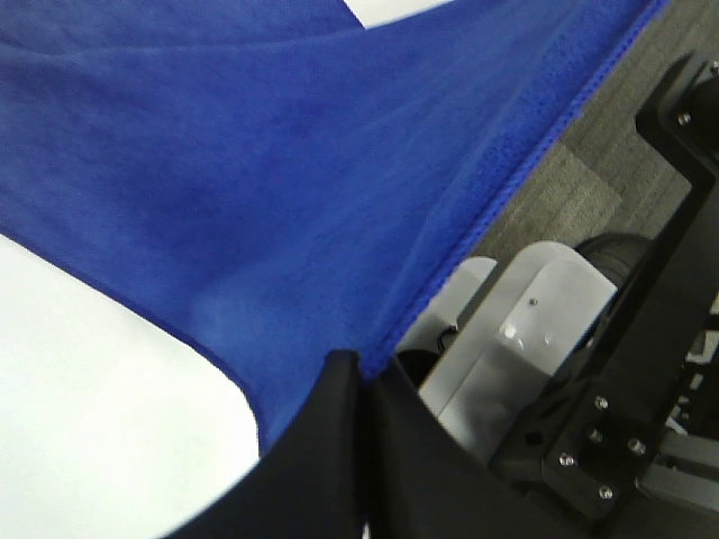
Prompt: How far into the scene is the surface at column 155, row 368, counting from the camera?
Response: 0.376 m

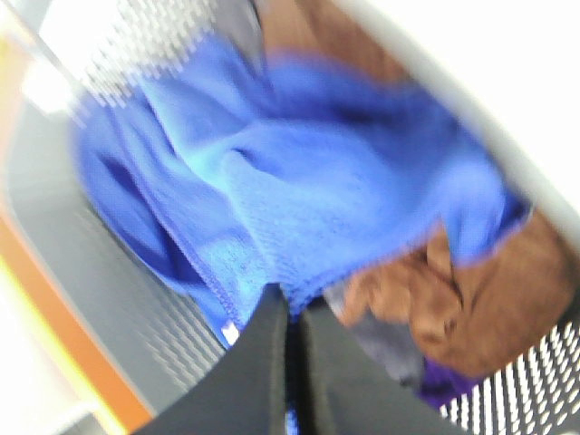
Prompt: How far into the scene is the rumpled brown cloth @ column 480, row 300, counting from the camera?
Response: 0.324 m

